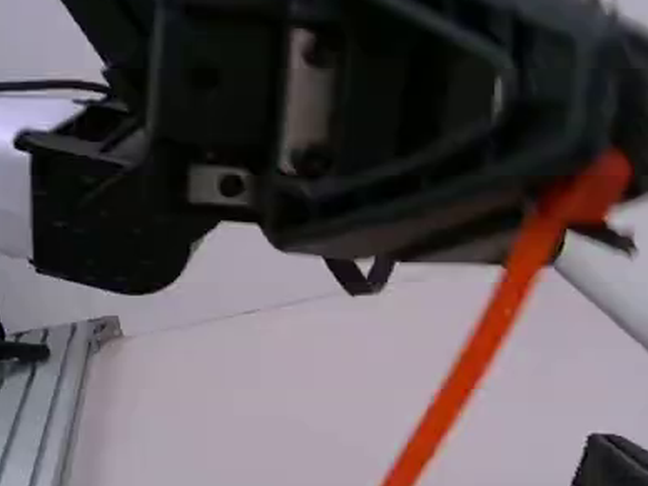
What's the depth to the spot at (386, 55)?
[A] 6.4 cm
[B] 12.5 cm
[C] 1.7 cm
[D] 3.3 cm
[B] 12.5 cm
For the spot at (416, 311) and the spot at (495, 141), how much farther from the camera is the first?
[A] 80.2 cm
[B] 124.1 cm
[A] 80.2 cm
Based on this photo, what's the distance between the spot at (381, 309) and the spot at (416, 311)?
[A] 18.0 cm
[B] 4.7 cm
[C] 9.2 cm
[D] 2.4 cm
[B] 4.7 cm
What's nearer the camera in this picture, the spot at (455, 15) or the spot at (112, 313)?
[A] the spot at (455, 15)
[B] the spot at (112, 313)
[A] the spot at (455, 15)
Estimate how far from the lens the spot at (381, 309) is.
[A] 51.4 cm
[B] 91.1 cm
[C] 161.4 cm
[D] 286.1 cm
[B] 91.1 cm
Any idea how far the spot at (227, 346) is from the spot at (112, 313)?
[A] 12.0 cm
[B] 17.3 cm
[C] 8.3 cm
[B] 17.3 cm
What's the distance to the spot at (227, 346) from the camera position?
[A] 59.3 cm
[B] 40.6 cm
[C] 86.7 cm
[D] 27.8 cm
[C] 86.7 cm
